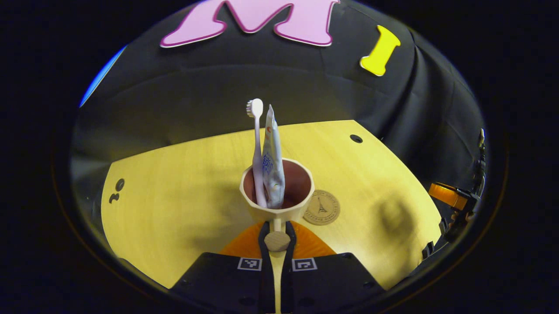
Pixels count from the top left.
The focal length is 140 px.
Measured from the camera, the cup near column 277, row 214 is 11.7 cm away.
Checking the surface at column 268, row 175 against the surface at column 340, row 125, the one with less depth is the surface at column 268, row 175.
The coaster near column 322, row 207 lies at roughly 26.4 cm from the camera.
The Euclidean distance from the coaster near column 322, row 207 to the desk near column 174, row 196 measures 32.0 cm.
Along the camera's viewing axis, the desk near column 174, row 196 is 23.6 cm out.
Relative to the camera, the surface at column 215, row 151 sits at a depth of 34.8 cm.
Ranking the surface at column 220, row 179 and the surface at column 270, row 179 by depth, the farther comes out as the surface at column 220, row 179.
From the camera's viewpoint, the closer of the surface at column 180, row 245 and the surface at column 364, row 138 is the surface at column 180, row 245.
